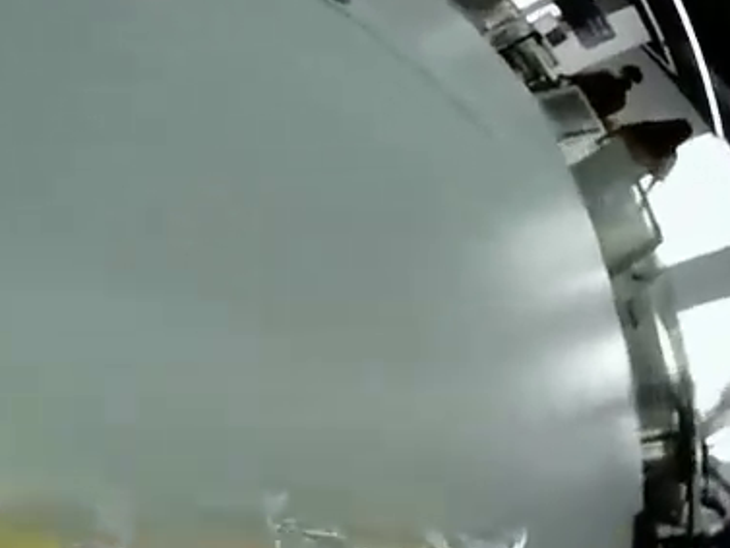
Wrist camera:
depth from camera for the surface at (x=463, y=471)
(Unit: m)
0.185

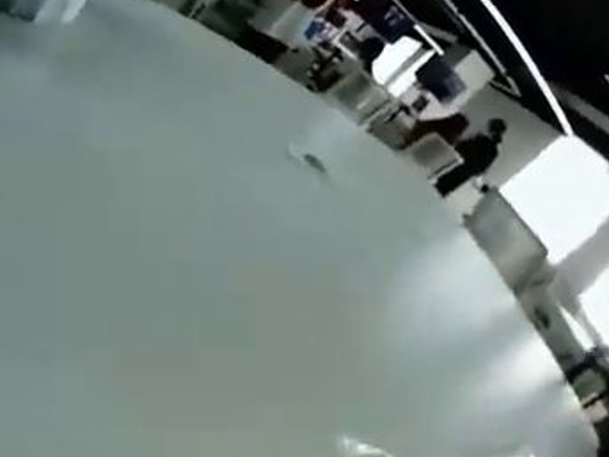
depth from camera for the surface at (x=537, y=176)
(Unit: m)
4.845

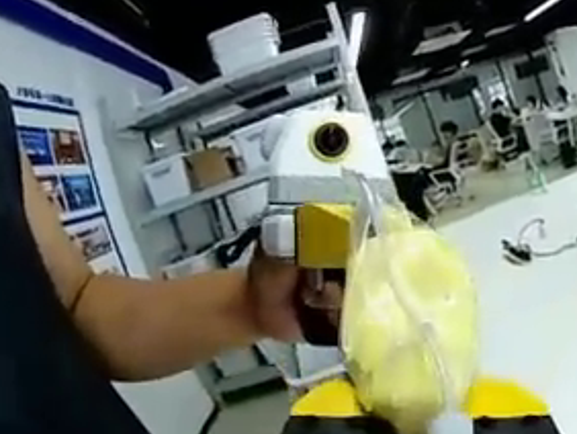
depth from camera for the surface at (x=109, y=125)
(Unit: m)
2.494

